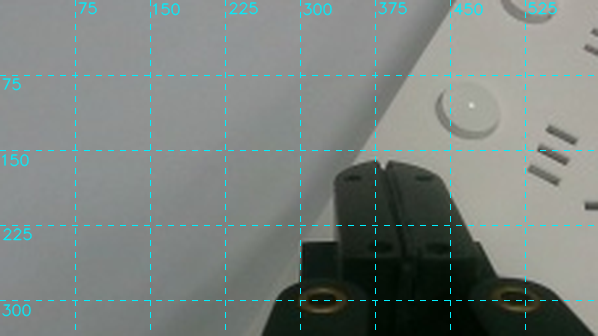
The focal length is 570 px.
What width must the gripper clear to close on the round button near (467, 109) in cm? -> 1.4
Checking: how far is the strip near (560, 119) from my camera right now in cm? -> 13.6
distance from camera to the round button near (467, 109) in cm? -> 13.3
